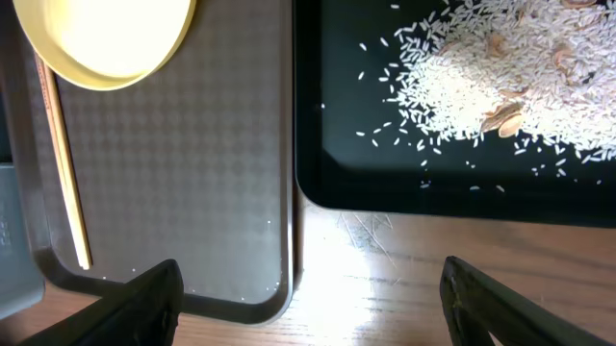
I need the approach-axis distance from the fingertips to the black tray @ column 356, row 176.
0.152 m along the approach axis.
What distance along the pointing axis separates the jaws from the yellow-green plate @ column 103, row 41?
I'd say 0.234 m.
Need to align with the yellow-green plate: what's my horizontal and vertical correction?
Just 0.186 m left and 0.062 m up.
gripper axis vs the black tray @ column 356, row 176: inside 0.03 m? Return a boolean.
False
